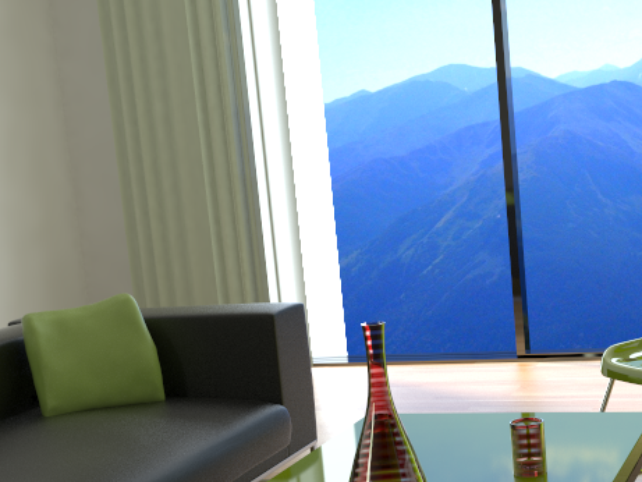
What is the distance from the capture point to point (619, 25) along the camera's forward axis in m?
11.6

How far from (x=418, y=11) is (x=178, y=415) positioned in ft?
29.2

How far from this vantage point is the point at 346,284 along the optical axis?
12068 mm

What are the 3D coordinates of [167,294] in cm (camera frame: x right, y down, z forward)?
(-81, 29, 654)

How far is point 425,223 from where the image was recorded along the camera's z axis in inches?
478

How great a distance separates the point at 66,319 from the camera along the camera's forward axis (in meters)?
3.90

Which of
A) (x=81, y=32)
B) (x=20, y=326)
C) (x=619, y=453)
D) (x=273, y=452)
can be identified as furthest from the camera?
(x=81, y=32)

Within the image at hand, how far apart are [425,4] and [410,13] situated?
0.54 feet

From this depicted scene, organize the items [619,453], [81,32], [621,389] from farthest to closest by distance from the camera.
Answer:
[81,32], [621,389], [619,453]

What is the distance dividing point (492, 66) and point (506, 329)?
2.55 metres

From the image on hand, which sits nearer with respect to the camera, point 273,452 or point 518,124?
point 273,452

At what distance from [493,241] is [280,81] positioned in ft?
20.7

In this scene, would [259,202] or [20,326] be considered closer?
[20,326]

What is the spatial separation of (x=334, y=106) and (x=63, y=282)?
5698 millimetres

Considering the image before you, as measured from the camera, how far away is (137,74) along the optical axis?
6444mm

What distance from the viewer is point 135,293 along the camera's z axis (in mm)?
6609

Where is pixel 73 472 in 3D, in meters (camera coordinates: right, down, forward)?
(-0.62, 0.58, 3.07)

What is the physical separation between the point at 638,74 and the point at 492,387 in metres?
6.96

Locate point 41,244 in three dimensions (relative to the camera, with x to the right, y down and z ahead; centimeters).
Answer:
(-146, 2, 653)

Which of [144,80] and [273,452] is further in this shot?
[144,80]

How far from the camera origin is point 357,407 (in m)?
5.26

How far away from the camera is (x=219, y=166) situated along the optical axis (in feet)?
20.7

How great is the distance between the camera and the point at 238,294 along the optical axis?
6382 mm
